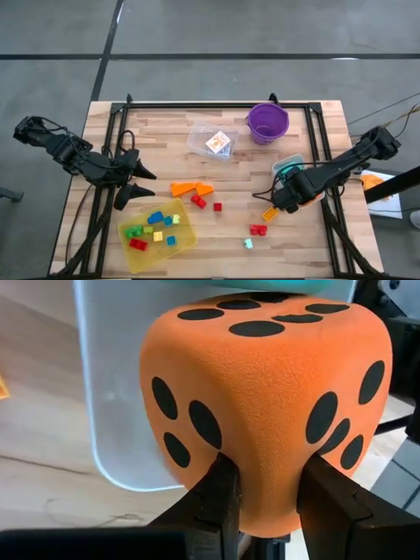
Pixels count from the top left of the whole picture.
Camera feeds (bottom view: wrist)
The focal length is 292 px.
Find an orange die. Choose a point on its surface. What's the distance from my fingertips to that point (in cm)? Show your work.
Where the fingertips would meet: at (273, 468), depth ≈ 10.9 cm
Orange die: at (259, 393), depth ≈ 7.9 cm
Ahead = object depth - fingertip depth = 7.9 - 10.9 = -3.0 cm
Right of the fingertips ≈ -0.6 cm
Down from the fingertips ≈ -2.5 cm
Distance = √(ahead² + right² + down²) = √((-3.0)² + (-0.6)² + (-2.5)²) = 4.0 cm
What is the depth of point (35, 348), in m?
0.16
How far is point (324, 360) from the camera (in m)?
0.08
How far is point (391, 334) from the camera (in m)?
0.18
